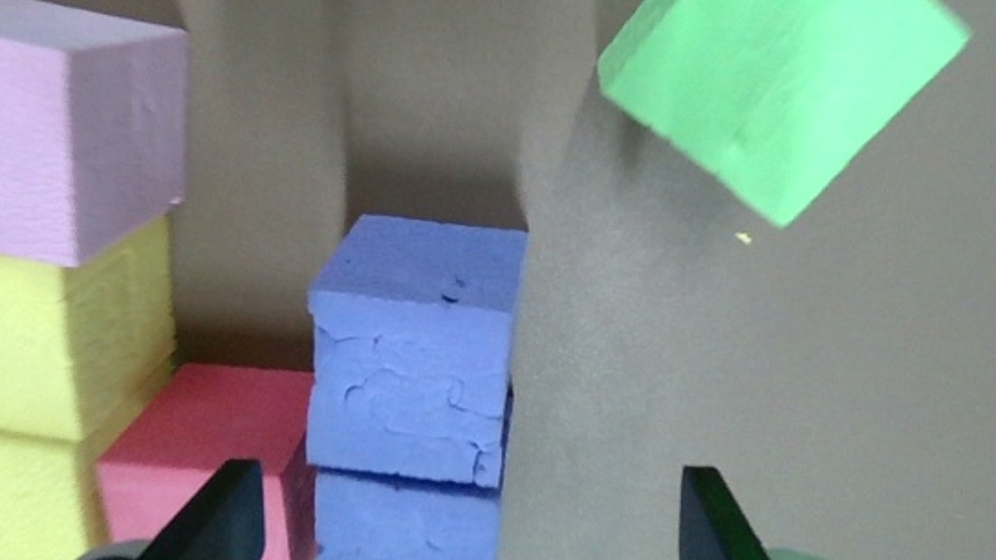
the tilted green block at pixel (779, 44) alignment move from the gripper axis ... Right 7.0 centimeters and up 10.6 centimeters.
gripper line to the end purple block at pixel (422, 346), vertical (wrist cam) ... Up 3.2 centimeters.
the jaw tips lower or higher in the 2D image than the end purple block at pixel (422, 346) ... Lower.
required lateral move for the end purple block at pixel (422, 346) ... Left.
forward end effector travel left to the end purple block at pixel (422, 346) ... 1.9 centimeters.
